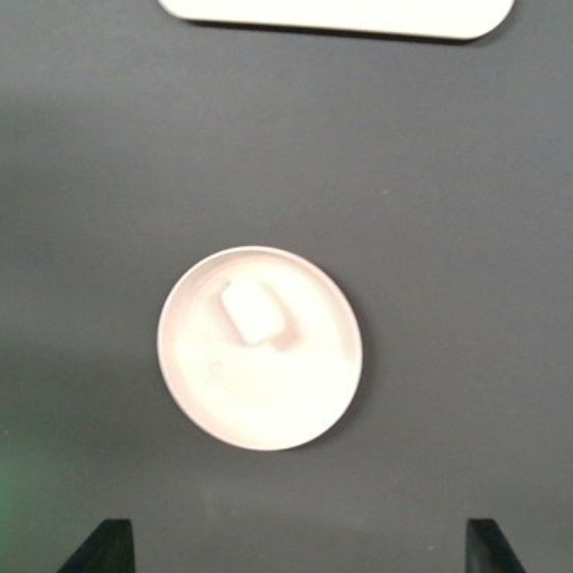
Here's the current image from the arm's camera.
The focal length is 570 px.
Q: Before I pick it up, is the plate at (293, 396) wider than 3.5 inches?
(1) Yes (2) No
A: (1) Yes
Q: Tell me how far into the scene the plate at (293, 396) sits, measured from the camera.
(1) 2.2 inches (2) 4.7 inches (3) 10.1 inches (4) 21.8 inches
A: (4) 21.8 inches
